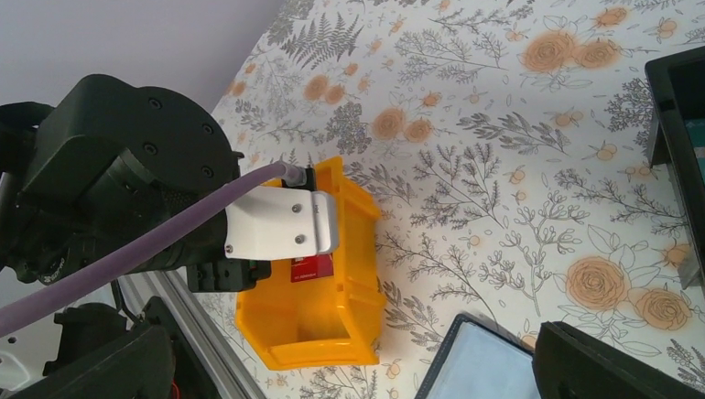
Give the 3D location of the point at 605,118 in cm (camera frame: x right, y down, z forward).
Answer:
(21.0, -6.7, 32.6)

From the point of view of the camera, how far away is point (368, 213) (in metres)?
0.39

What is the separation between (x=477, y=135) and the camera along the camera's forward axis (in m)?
0.38

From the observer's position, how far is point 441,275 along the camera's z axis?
1.153 ft

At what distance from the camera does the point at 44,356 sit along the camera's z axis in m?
0.35

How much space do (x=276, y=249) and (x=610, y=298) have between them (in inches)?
9.39

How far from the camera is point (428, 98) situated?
0.43 m

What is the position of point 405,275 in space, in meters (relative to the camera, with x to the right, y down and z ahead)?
(0.050, 0.072, 0.371)

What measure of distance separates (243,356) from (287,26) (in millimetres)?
499

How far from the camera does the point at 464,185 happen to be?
372 mm

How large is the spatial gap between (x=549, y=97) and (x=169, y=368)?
37.0cm

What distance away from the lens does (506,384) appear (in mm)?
288

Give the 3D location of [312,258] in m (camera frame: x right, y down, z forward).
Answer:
(-0.042, 0.062, 0.411)

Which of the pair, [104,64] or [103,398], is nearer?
[103,398]

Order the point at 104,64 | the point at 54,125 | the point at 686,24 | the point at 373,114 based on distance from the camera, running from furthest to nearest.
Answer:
the point at 104,64
the point at 373,114
the point at 686,24
the point at 54,125

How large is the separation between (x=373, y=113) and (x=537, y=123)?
184 millimetres

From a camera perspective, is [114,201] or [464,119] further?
[464,119]

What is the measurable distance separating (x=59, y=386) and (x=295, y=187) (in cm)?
20.1

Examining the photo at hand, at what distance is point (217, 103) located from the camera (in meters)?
0.67

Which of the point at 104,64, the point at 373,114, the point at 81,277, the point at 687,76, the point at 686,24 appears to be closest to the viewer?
the point at 81,277

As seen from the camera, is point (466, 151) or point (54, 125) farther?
point (466, 151)

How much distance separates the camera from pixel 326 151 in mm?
486

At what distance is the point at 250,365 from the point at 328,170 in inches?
9.44
